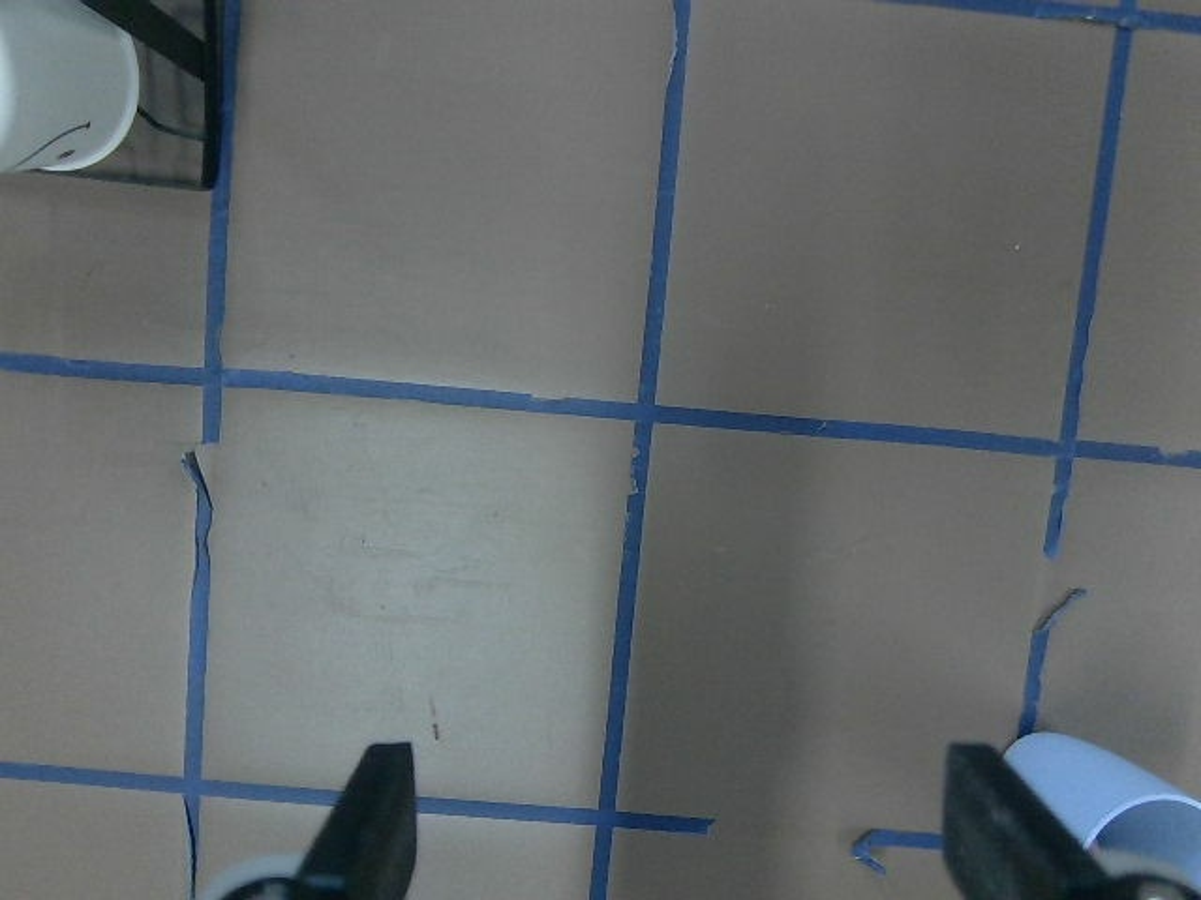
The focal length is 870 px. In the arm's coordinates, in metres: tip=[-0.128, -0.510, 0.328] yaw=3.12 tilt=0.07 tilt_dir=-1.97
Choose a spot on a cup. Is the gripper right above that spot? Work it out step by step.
Cup: pixel (1145, 825)
Where the gripper would land: (616, 528)
Gap right in the image ≈ 0.275 m
Gap up in the image ≈ -0.158 m
Image right, in the arm's axes = (cos(yaw), sin(yaw)) = (cos(3.12), sin(3.12)) = (-1.000, 0.022)
Image up, in the arm's axes = (-sin(yaw), cos(yaw)) = (-0.022, -1.000)
Move = gap right × image right + gap up × image up = 0.275 × (-1.000, 0.022) + (-0.158) × (-0.022, -1.000) = (-0.272, 0.164) m
Goal = tip + move = (-0.128, -0.510) + (-0.272, 0.164) = (-0.400, -0.346) m
Length of the move = √((-0.272)² + 0.164²) = 0.318 m
Lined up (within 0.02 m)? 0.318 ≥ 0.02, so no
